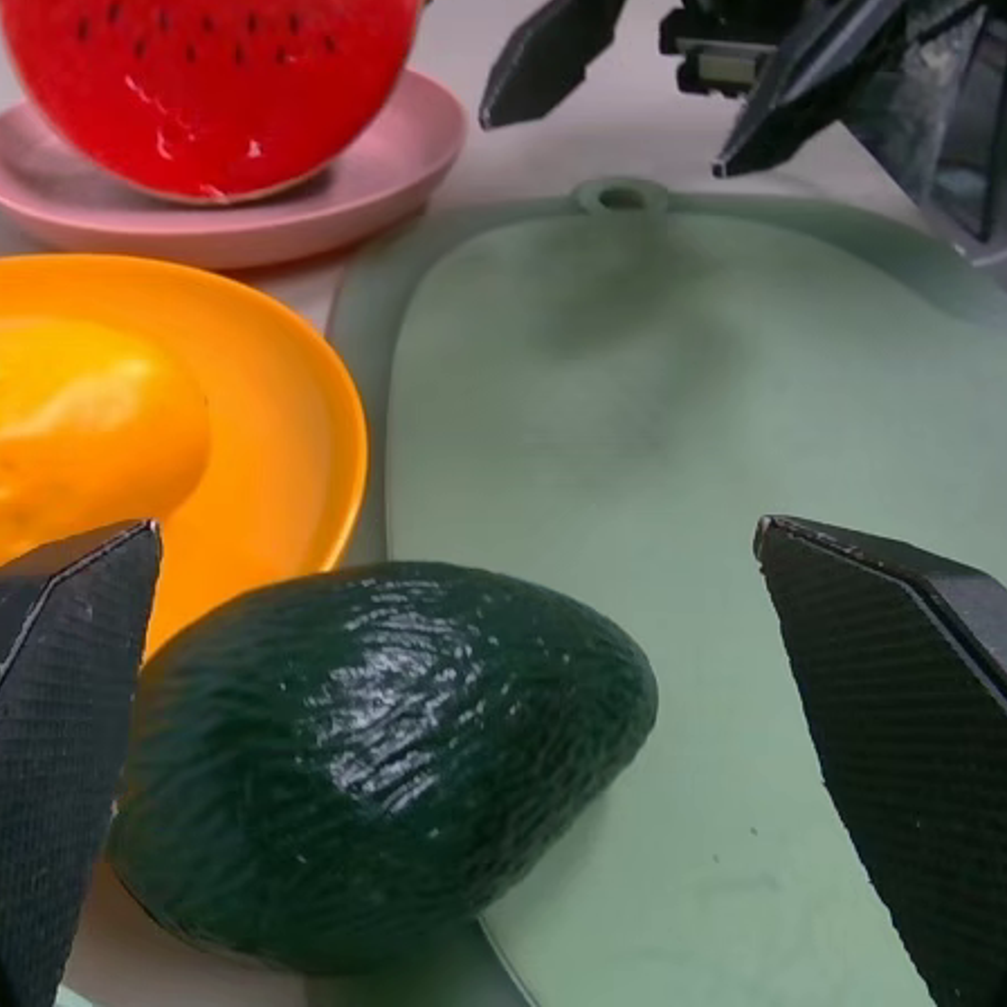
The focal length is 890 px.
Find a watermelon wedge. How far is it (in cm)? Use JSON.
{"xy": [212, 86], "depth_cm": 32.7}
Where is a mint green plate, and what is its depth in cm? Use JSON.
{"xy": [617, 372], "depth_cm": 25.5}
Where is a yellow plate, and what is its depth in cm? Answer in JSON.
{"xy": [273, 506], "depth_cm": 21.0}
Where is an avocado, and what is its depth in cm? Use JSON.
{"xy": [367, 747], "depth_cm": 12.1}
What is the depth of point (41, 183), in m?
0.346
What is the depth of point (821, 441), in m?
0.230
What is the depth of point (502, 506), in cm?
21.4
